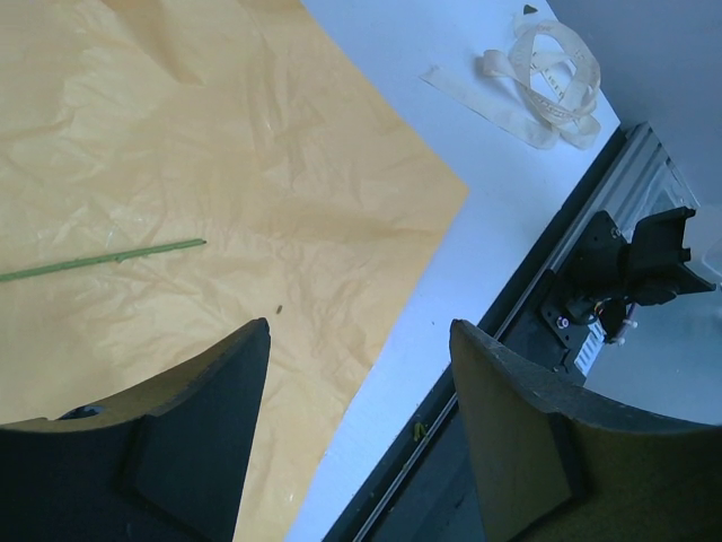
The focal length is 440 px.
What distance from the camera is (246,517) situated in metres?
0.341

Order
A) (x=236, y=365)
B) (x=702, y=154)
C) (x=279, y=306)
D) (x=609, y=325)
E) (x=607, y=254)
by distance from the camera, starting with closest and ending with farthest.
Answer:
(x=236, y=365) < (x=279, y=306) < (x=607, y=254) < (x=609, y=325) < (x=702, y=154)

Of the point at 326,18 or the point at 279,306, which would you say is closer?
the point at 279,306

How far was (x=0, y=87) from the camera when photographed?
304mm

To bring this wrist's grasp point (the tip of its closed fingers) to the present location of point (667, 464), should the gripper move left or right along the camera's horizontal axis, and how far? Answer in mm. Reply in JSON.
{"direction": "right", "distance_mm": 34}

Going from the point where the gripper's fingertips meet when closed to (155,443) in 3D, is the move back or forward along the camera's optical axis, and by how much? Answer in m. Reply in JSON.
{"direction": "back", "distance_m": 0.079}

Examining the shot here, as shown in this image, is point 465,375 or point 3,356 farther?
point 3,356

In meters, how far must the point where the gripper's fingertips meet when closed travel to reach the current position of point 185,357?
0.238

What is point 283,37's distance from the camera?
0.381 metres

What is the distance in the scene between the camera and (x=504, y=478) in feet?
0.311

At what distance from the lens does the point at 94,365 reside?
1.027 ft

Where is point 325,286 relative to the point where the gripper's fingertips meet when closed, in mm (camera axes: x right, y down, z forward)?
(-33, -10, 246)

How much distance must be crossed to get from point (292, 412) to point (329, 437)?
0.135ft

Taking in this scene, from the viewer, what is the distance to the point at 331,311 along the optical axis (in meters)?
0.395

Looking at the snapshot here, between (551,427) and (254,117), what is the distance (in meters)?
0.372

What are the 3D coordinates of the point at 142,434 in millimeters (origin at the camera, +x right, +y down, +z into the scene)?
(-34, 24, 66)

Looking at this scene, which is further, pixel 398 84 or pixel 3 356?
pixel 398 84

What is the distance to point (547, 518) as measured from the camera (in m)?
0.074

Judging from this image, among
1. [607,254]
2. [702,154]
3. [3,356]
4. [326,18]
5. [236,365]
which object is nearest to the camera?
[236,365]

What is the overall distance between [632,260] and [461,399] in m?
0.417

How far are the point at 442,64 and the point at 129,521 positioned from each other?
525 millimetres

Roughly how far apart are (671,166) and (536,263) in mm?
361

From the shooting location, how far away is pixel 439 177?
1.509ft

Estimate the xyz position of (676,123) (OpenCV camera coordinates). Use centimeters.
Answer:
(46.9, -23.3, 65.8)

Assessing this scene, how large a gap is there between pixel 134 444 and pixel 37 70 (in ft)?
1.190

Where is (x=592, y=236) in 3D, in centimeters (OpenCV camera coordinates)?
(29.6, -5.4, 57.1)

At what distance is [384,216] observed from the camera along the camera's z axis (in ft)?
1.398
